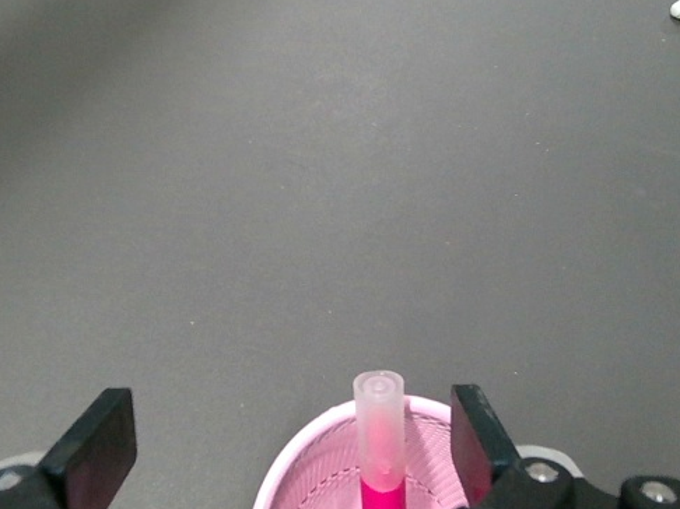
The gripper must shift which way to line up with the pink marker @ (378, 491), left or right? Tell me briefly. From what I can see, right.
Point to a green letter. I don't see the green letter anywhere in the frame.
